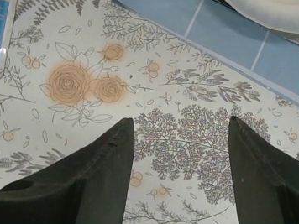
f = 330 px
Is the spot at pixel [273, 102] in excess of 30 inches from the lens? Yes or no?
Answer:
no
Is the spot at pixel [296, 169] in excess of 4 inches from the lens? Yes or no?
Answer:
no
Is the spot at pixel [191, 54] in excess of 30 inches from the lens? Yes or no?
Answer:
no
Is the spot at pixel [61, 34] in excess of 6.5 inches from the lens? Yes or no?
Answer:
yes
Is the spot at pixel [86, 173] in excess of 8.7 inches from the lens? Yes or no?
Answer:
no
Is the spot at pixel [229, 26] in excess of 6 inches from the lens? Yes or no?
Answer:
yes
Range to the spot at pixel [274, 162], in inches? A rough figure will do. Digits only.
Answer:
4
